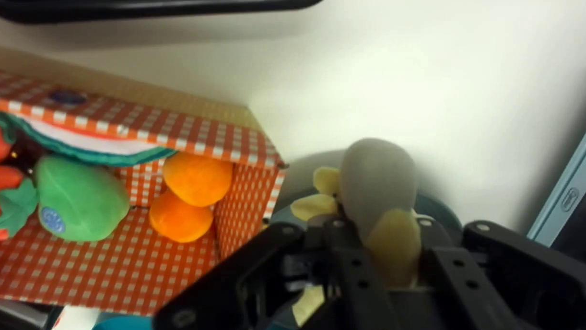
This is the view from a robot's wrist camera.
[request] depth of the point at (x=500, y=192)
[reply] 38.4 centimeters.
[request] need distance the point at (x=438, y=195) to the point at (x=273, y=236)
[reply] 30.3 centimeters.
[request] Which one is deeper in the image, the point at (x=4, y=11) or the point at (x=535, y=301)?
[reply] The point at (x=4, y=11).
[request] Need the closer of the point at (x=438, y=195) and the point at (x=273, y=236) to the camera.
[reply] The point at (x=273, y=236).
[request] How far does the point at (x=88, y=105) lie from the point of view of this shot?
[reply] 20.1 centimeters.
